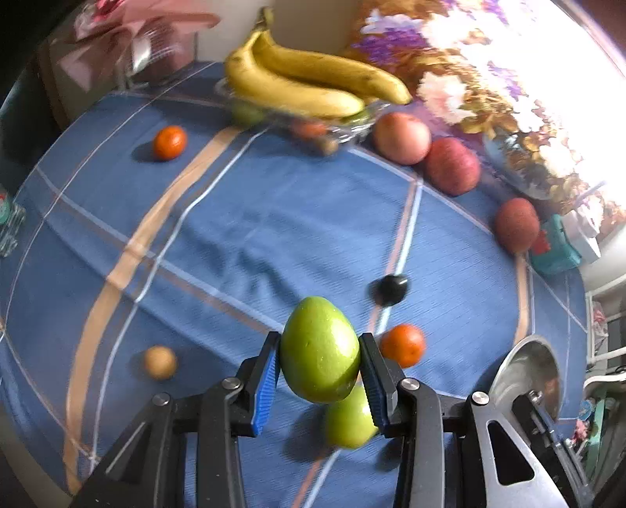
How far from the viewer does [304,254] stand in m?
0.20

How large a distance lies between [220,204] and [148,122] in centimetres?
21.6

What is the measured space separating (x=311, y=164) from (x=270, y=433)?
0.841 feet

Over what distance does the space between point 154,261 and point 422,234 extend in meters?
0.26

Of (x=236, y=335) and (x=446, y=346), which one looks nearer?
(x=236, y=335)

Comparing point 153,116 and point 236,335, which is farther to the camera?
point 153,116

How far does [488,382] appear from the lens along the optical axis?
0.20m

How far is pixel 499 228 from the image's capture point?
26.1 centimetres

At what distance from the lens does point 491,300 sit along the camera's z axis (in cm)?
23.0

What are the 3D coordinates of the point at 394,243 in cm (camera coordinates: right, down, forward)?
(7.7, -3.1, 22.6)

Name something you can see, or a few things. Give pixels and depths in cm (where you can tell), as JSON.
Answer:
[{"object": "glass dish", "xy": [350, 134]}, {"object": "brown fruit", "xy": [159, 362], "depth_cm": 13.5}, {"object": "small black fruit", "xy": [389, 288], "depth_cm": 19.7}, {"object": "green fruit", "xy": [319, 354], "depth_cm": 9.5}]

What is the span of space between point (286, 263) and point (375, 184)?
137 millimetres

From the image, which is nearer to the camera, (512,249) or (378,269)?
(378,269)

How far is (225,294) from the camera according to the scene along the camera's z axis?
7.05 inches

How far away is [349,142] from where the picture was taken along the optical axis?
0.806 feet

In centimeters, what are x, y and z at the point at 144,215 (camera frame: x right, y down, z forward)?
(-16.7, -5.7, 18.5)

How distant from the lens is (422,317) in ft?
0.68

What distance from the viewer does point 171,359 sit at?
0.14 metres
